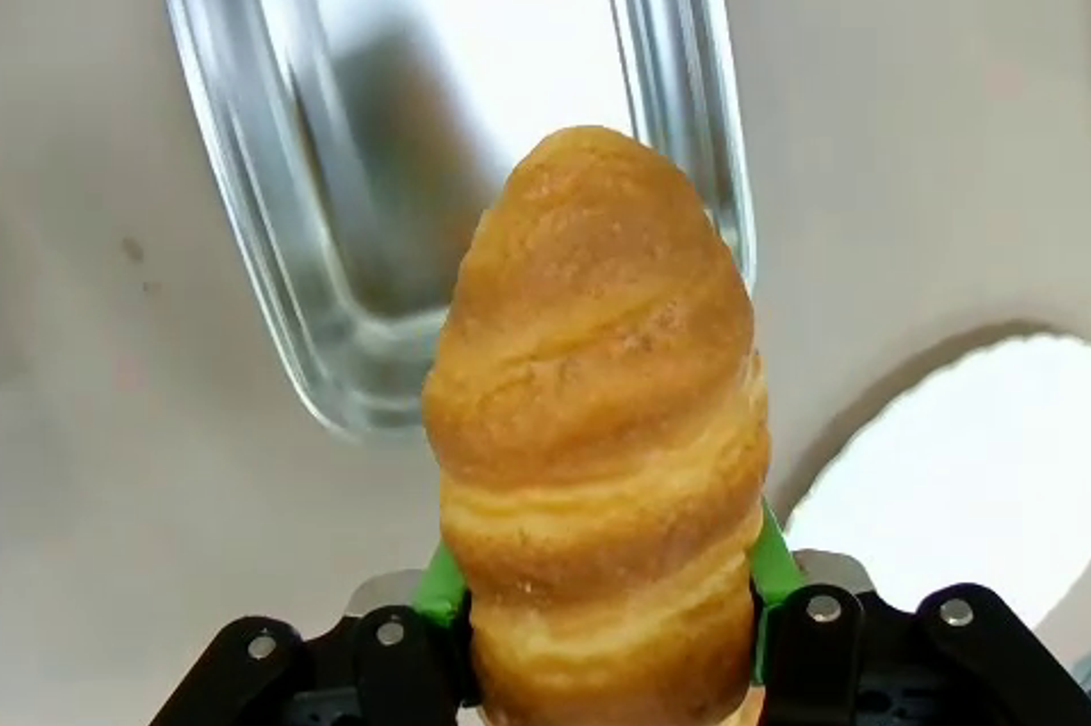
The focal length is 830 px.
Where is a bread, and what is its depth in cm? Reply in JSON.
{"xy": [604, 442], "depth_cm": 10.5}
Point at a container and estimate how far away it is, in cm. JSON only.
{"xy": [415, 30], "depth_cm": 22.8}
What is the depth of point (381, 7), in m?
0.224
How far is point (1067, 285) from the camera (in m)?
0.317
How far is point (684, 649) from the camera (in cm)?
10.9
